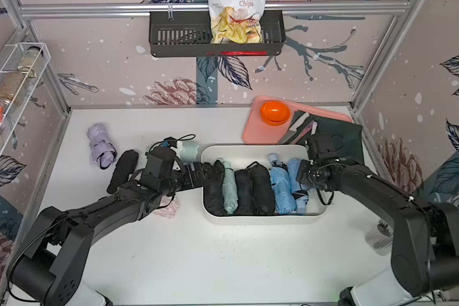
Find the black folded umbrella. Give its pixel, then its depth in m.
(247, 194), 0.924 m
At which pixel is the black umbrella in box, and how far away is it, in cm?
(212, 189), 92.6 cm
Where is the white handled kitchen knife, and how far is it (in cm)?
(287, 137), 111.6 cm
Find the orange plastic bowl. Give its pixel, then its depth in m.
(272, 114), 1.150 m
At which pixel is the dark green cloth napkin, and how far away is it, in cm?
(347, 137), 110.5 cm
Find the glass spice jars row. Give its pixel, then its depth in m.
(10, 88), 0.779 m
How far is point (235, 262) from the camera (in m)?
0.85
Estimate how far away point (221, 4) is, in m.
0.85
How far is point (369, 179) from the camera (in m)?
0.59
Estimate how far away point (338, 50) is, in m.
1.12
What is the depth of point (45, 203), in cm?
97.7
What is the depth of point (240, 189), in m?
0.94
